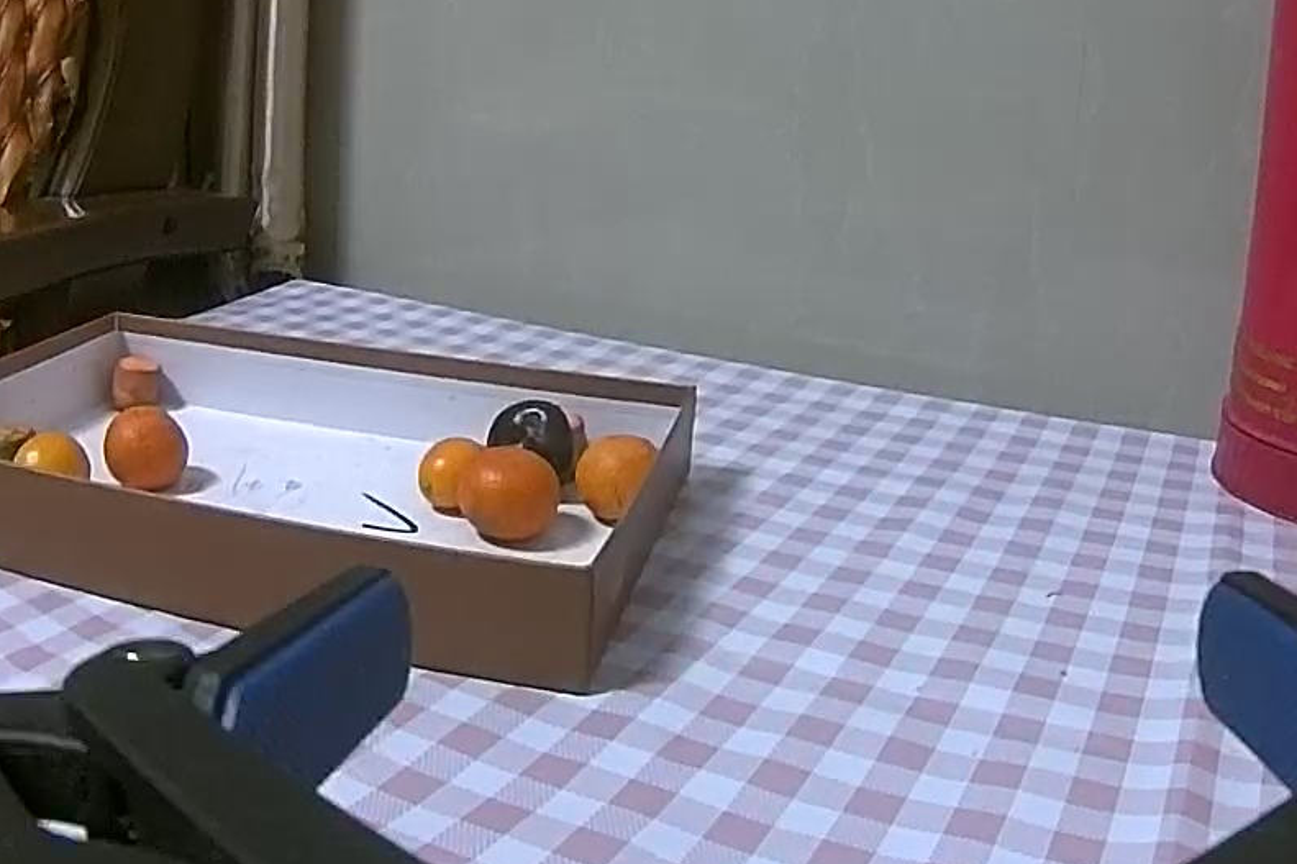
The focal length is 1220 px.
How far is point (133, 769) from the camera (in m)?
0.069
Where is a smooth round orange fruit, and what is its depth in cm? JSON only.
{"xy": [505, 492], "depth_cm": 47.6}
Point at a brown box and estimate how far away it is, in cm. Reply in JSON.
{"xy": [295, 425], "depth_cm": 58.3}
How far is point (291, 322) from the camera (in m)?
0.795
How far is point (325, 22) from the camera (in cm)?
94.2
